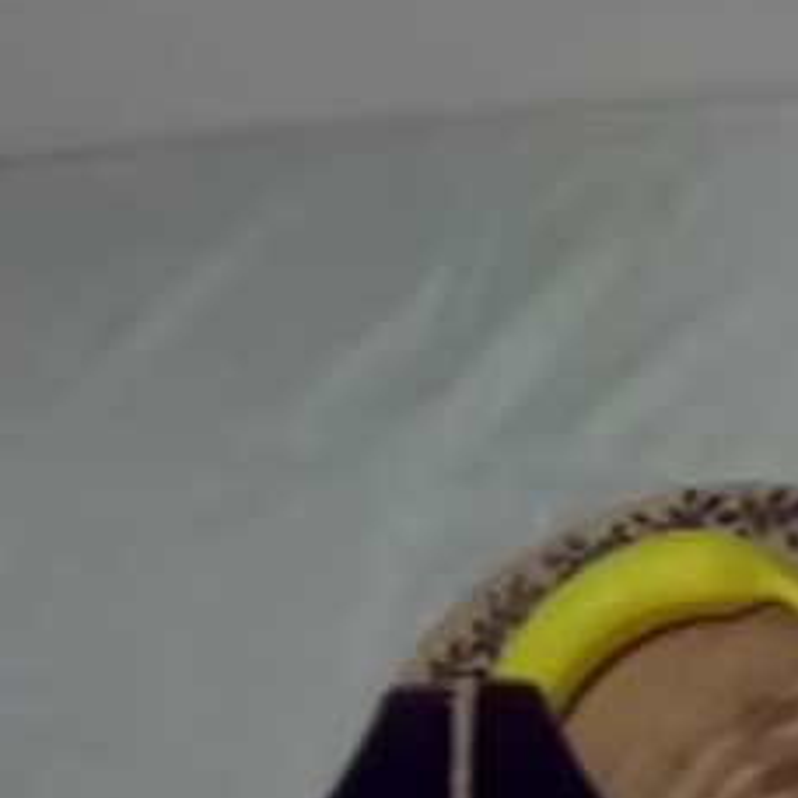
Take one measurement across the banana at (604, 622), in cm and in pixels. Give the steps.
Real size ≈ 10.8 cm
Edges: (499, 664), (766, 560)
Size in the image = √((766 − 499)² + (664 − 560)²) = 287 px
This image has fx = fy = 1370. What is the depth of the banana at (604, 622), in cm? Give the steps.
Depth = focal length × real size / size in the image = 1370 × 10.8 / 287 = 51.6 cm
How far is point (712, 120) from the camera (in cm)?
65.3
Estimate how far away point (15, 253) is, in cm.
84.9
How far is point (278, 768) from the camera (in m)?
0.571
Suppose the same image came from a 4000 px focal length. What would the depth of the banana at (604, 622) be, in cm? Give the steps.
Depth = focal length × real size / size in the image = 4000 × 10.8 / 287 = 150.5 cm
